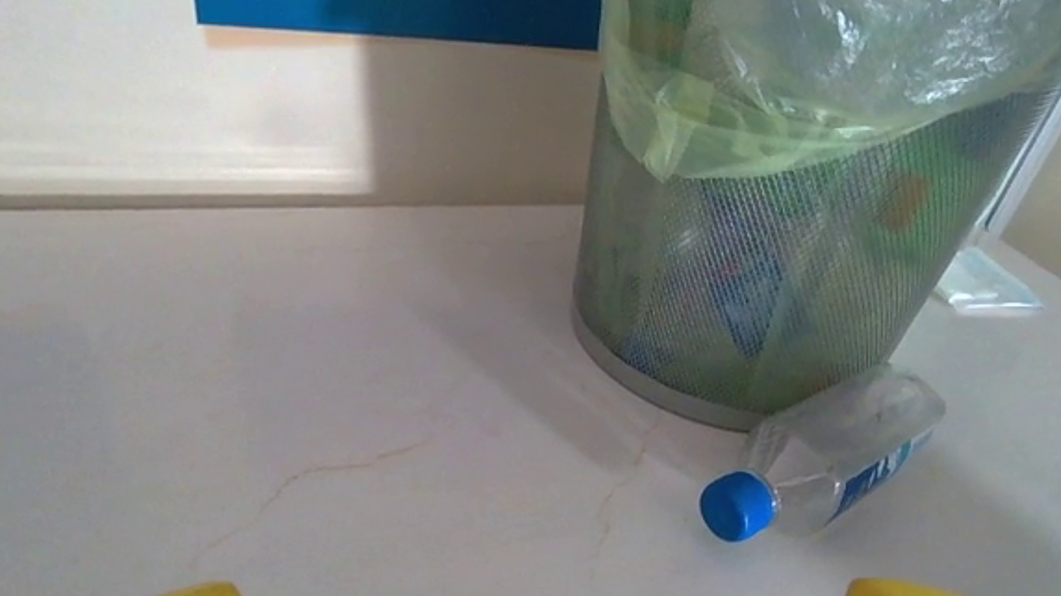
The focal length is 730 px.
Input: will need to grip the blue cap, how wide is it
Measure in millimeters. A rough figure will do.
Output: 34 millimetres.
Input: What distance separates the blue cap from the camera? Measure in millimeters. A rough figure will do.
Output: 333 millimetres.
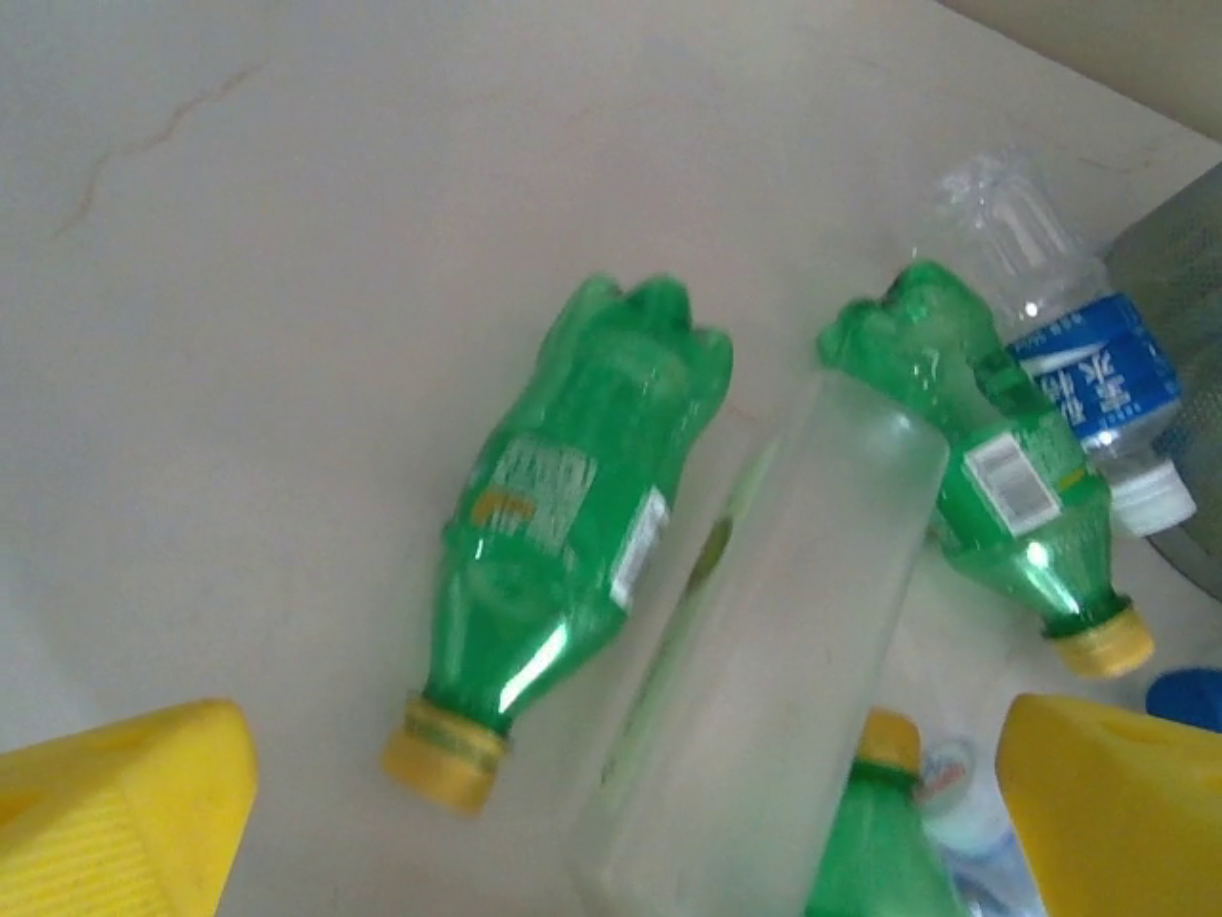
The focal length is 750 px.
Input: will need to grip the green bottle, how wide is it
Measure in millimeters. A rough figure will do.
Output: 52 millimetres.
Input: What distance separates the green bottle from the camera? Measure in millimeters. A rough figure will do.
Output: 196 millimetres.
